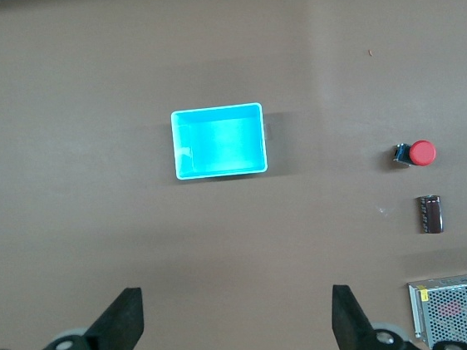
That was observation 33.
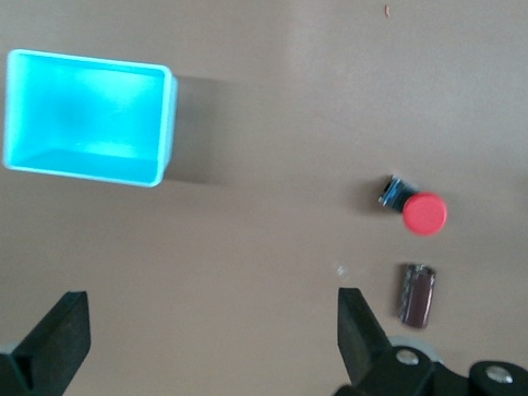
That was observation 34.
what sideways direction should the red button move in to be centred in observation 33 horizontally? left
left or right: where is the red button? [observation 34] right
